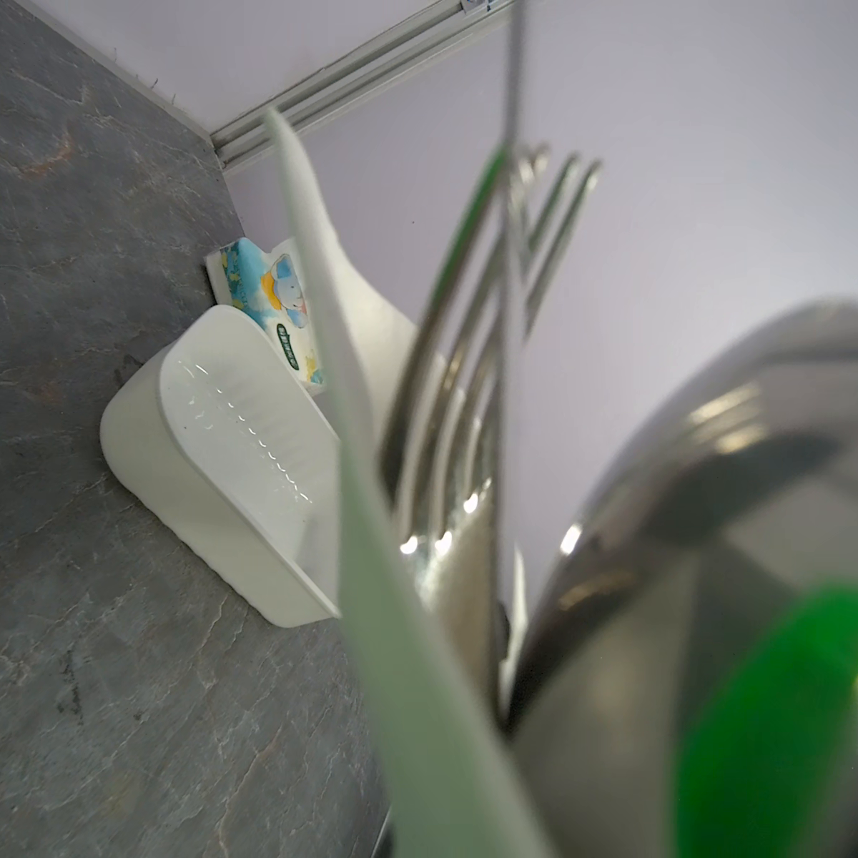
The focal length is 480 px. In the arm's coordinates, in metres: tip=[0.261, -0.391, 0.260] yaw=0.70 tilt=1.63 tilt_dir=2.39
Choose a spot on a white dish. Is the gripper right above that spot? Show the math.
White dish: pixel (217, 436)
Spot straight below the gripper: left of the image
Offset right in the image ≈ -0.035 m (measured parallel to the ground, though from here the point appears right of the landing spot)
Offset up in the image ≈ 0.314 m
Image right, in the arm's axes = (cos(yaw), sin(yaw)) = (cos(0.70), sin(0.70)) = (0.765, 0.644)
Image up, in the arm's axes = (-sin(yaw), cos(yaw)) = (-0.644, 0.765)
Move = offset right × image right + offset up × image up = -0.035 × (0.765, 0.644) + 0.314 × (-0.644, 0.765) = (-0.229, 0.218) m
New position = tip + move = (0.261, -0.391) + (-0.229, 0.218) = (0.032, -0.173) m
Length of the move = √((-0.229)² + 0.218²) = 0.316 m
Lined up (within 0.02 m)? 0.316 ≥ 0.02, so no
